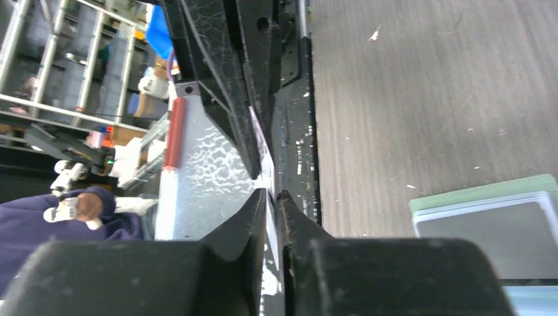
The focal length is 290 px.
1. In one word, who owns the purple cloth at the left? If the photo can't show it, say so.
Unknown
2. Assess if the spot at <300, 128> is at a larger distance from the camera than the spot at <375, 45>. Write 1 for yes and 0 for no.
1
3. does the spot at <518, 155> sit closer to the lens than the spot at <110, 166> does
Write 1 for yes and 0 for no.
1
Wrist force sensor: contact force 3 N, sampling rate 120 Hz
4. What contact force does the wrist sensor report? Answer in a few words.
3 N
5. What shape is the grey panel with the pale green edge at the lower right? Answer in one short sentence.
The part in view looks rectangular.
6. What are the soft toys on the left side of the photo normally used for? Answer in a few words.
Playing or cuddling
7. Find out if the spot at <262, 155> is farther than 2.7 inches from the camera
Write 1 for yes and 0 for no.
1
